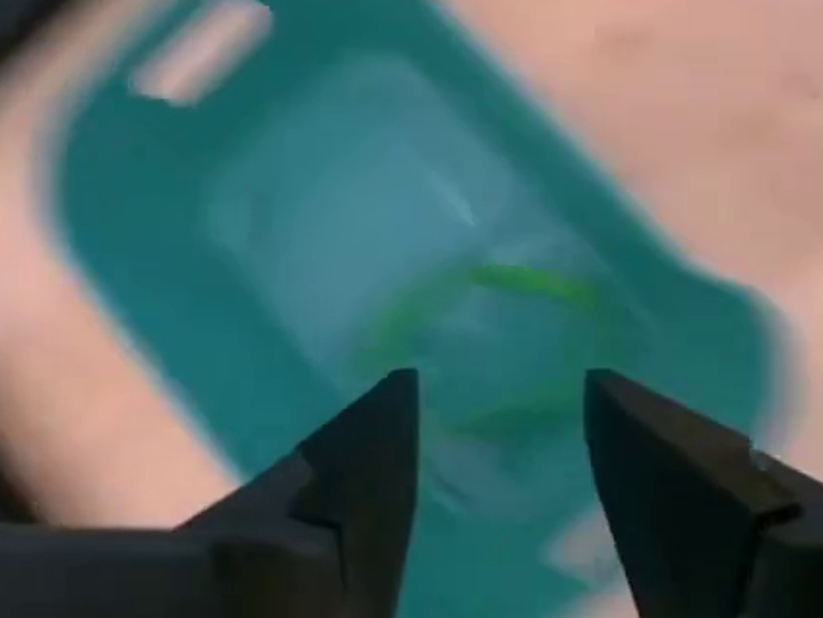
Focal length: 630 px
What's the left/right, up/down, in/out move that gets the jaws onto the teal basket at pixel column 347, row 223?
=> Left by 0.039 m / up by 0.013 m / forward by 0.086 m.
